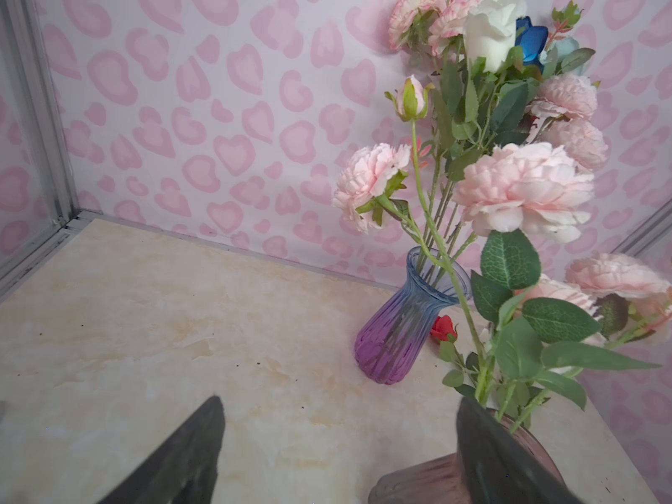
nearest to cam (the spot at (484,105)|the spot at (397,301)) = spot at (484,105)
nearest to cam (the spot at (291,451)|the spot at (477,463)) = spot at (477,463)
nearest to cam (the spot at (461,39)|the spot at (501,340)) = spot at (501,340)
